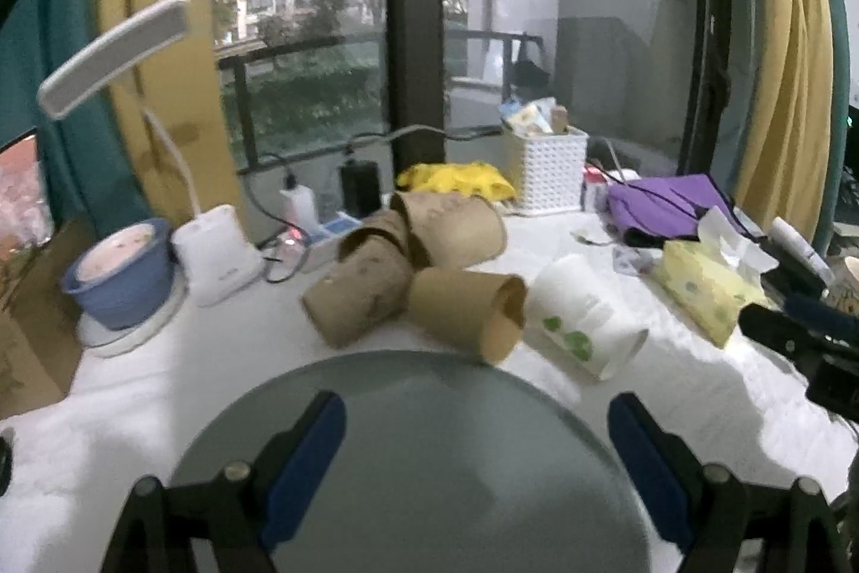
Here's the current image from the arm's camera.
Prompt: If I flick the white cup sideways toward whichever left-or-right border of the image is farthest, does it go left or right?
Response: left

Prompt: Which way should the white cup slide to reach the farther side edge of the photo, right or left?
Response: left

